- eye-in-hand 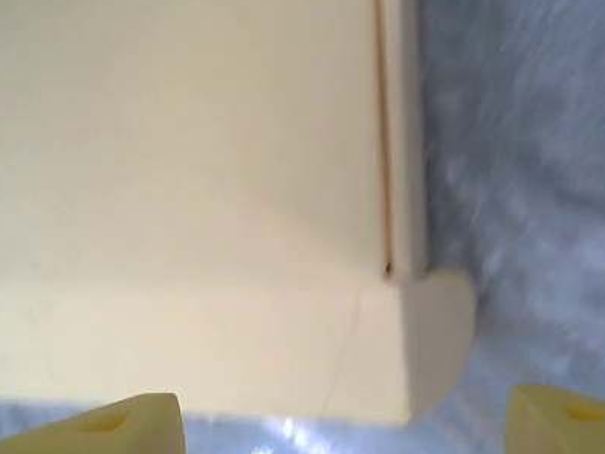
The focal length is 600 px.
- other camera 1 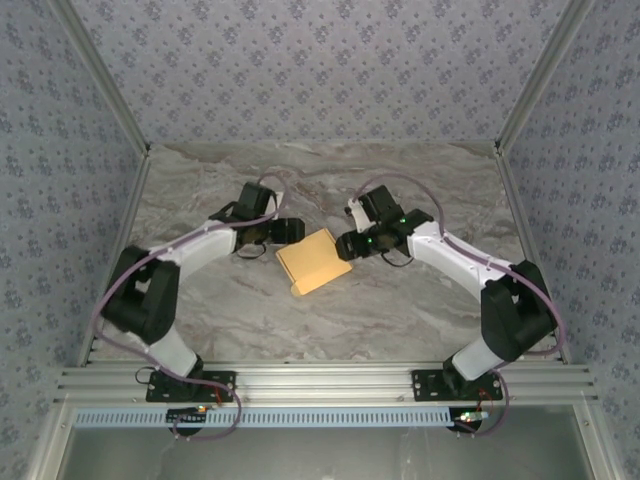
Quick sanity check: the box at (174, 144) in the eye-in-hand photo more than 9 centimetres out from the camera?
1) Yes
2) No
1
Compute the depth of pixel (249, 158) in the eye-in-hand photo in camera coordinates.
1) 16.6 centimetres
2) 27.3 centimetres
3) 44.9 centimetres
1
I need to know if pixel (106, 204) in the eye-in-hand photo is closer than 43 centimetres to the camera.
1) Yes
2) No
1
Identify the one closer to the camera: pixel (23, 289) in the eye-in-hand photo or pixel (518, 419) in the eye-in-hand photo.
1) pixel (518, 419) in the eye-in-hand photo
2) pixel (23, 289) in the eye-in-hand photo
1
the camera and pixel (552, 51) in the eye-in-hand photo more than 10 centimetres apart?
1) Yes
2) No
1
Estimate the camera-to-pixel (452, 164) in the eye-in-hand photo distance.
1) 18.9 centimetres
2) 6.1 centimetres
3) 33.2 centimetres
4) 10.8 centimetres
1
